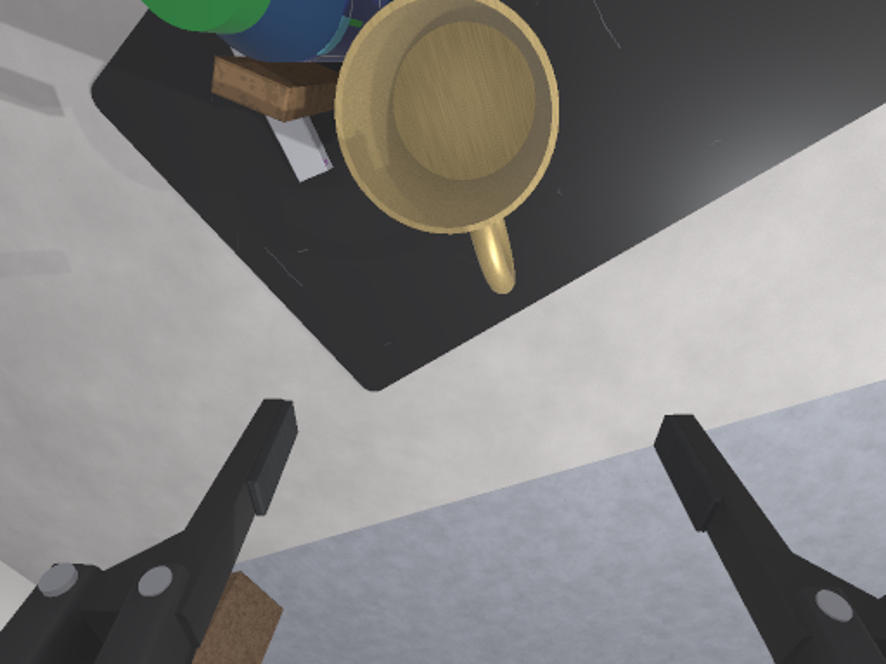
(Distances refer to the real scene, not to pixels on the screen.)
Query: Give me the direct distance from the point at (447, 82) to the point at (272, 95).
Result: 0.085 m
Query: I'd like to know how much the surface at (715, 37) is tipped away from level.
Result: 0°
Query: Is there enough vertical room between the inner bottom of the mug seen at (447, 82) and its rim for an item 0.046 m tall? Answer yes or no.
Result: Yes
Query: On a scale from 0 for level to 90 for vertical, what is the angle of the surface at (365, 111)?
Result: 89°
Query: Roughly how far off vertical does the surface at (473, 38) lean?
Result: 90°
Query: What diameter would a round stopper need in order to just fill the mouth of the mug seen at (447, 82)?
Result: 0.067 m
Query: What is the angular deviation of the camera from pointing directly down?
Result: 31°
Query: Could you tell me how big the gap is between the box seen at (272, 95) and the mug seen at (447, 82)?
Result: 0.015 m
